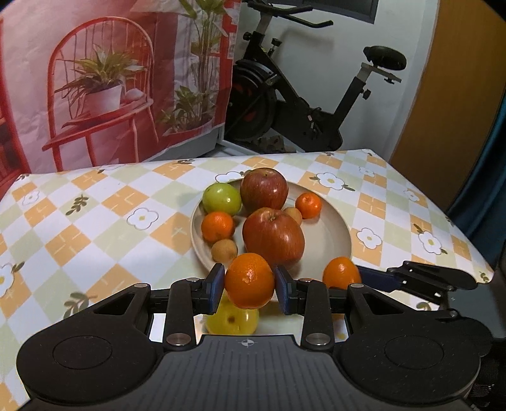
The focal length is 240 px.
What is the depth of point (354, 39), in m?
0.954
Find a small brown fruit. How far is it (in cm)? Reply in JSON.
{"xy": [224, 250], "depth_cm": 24.3}
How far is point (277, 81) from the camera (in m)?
1.102
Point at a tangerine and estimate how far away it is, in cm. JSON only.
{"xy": [248, 276], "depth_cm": 14.5}
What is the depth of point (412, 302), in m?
0.234
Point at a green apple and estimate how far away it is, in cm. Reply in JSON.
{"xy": [220, 196], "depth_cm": 27.6}
